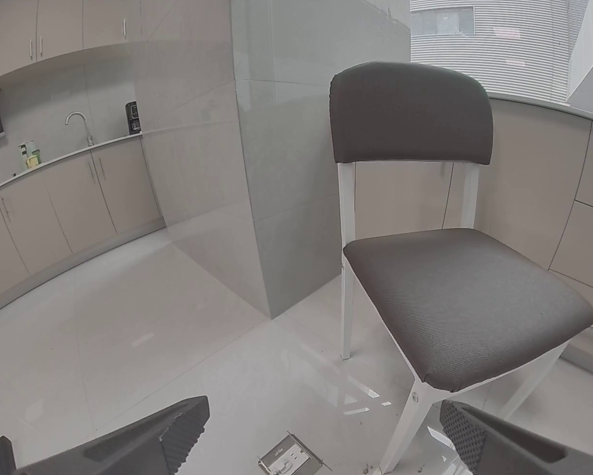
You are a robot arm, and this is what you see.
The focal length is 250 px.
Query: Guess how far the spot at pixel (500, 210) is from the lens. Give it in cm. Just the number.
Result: 61.5
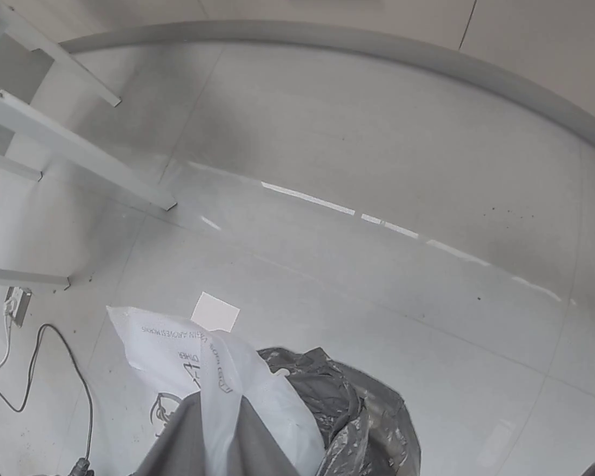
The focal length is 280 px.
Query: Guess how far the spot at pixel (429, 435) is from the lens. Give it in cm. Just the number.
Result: 38.8
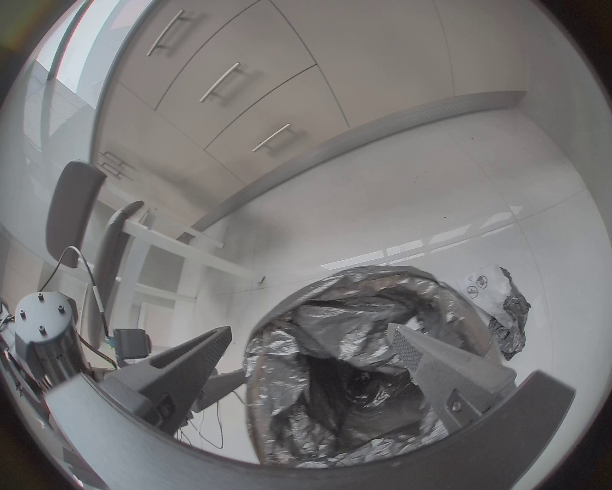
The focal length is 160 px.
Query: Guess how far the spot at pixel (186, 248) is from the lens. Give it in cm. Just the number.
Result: 34.1
